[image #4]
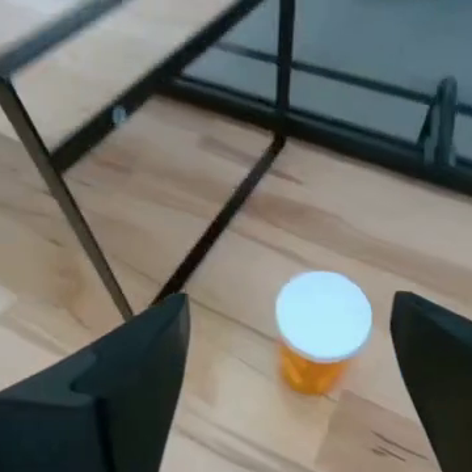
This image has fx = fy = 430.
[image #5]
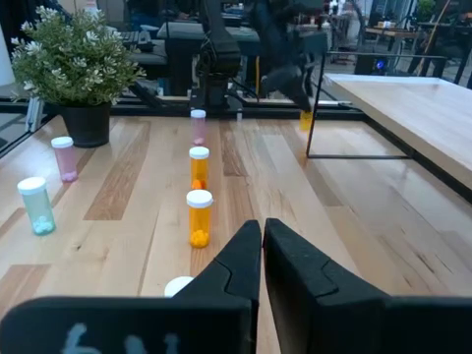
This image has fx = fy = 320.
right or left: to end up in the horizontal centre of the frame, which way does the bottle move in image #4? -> left
